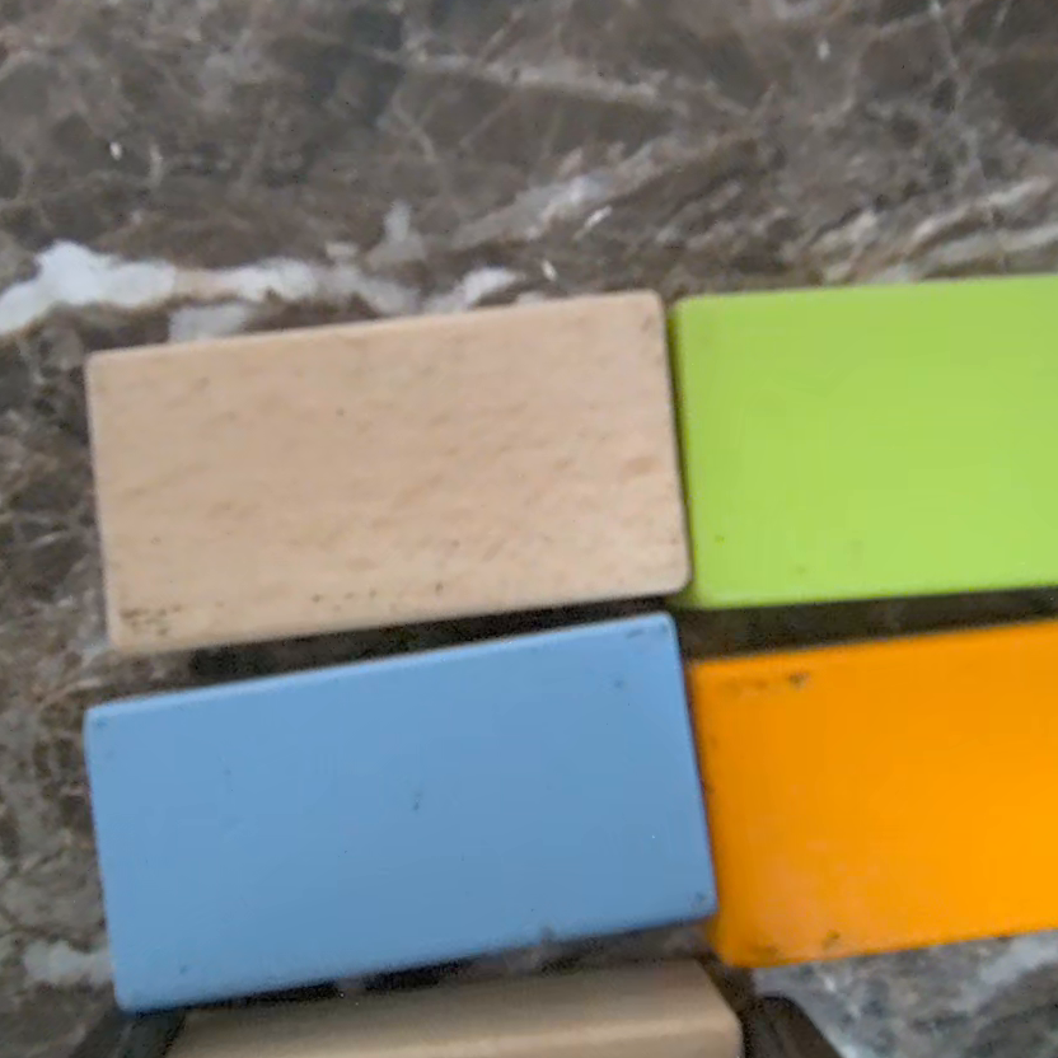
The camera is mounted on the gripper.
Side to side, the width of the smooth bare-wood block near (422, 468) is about 2.9 cm.
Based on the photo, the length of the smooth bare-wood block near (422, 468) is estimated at 5.9 cm.
